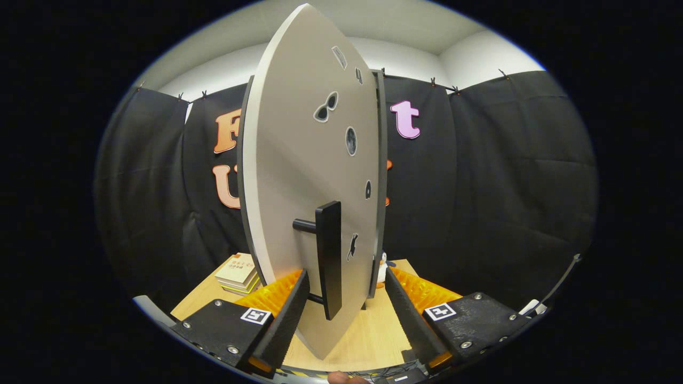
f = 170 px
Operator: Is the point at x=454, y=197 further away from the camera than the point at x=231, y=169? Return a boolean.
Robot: True
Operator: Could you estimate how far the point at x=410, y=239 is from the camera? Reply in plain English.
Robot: 102 cm from the camera.
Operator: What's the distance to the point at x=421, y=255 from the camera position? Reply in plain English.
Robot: Somewhere near 104 cm.
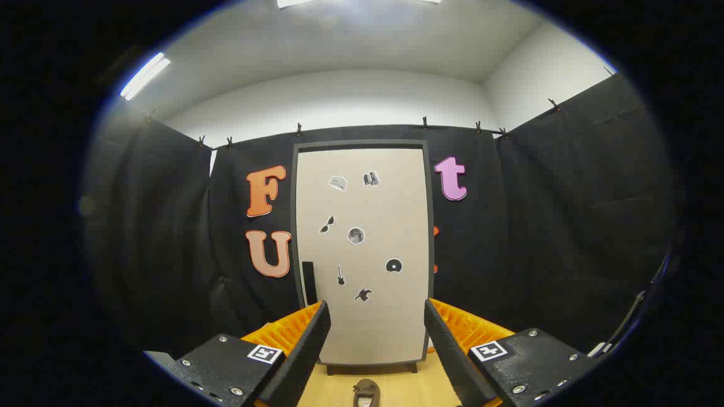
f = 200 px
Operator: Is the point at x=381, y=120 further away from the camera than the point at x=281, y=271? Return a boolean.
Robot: True
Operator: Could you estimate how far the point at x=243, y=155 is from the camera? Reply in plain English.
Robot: 125 cm from the camera.
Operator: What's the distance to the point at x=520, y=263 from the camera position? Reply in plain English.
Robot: Somewhere near 92 cm.
